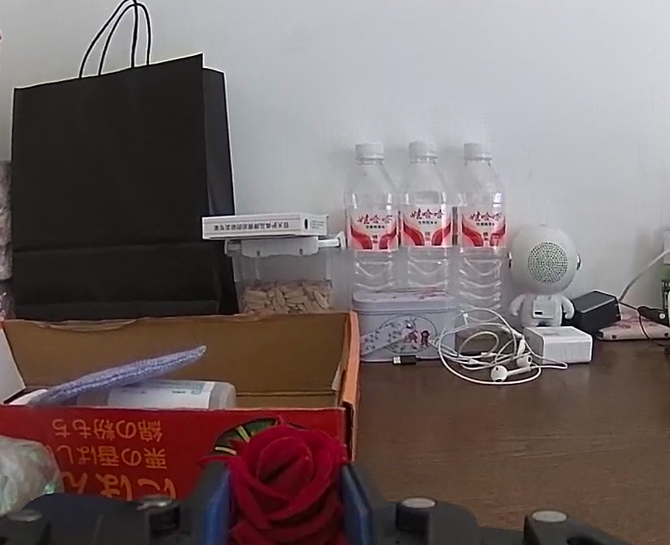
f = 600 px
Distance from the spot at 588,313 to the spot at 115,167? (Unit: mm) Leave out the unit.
564
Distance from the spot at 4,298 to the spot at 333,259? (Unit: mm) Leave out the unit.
407
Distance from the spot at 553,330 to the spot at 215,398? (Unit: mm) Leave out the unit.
419
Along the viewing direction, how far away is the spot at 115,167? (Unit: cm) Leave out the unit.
62.7
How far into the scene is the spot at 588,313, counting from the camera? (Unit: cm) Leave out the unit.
66.5
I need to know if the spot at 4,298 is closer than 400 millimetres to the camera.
Nope.
